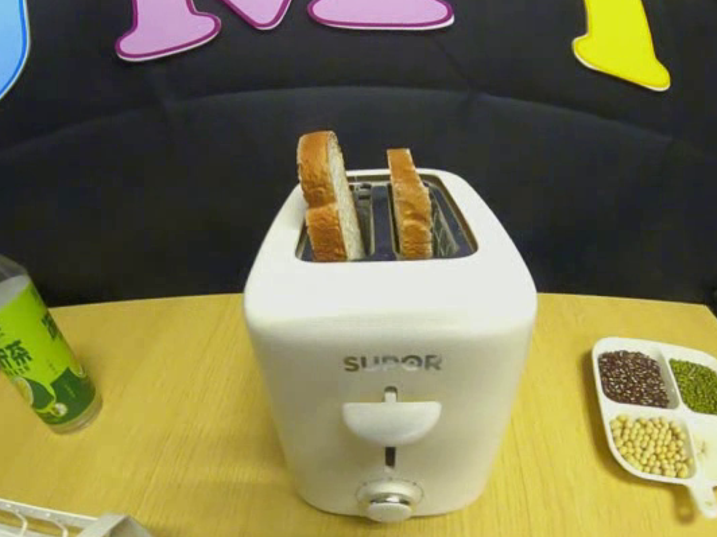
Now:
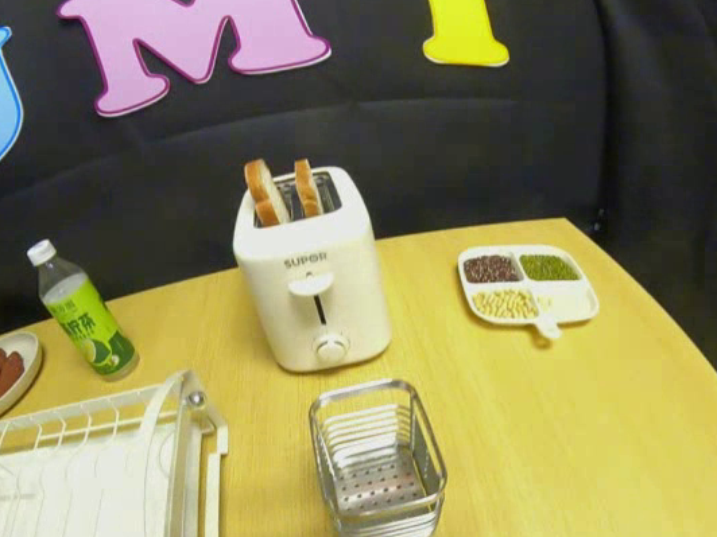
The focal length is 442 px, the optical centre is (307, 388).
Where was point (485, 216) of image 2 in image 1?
[604, 279]
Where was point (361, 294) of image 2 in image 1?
[470, 435]
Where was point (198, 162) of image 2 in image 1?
[241, 133]
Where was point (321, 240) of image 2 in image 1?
[424, 320]
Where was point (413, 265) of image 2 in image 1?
hidden
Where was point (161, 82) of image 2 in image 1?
[209, 23]
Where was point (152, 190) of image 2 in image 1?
[175, 165]
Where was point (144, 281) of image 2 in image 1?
[140, 286]
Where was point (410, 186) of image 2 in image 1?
[524, 218]
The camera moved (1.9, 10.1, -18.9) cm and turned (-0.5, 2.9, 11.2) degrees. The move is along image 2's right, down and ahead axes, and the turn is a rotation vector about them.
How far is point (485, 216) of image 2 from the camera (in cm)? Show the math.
In image 1: (604, 279)
Lens distortion: too large to triangulate
Depth by eye: about 71.8 cm
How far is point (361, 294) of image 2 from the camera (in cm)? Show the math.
In image 1: (470, 435)
Lens distortion: too large to triangulate
Depth by eye: about 37.9 cm
